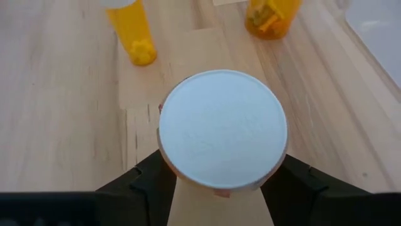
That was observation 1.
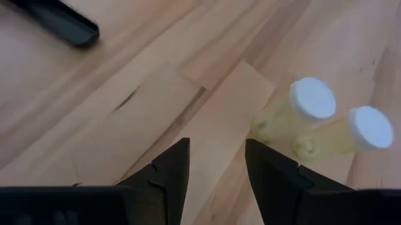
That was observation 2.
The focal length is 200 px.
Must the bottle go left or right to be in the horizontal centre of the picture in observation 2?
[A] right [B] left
[B] left
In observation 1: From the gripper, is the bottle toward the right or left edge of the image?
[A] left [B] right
[B] right
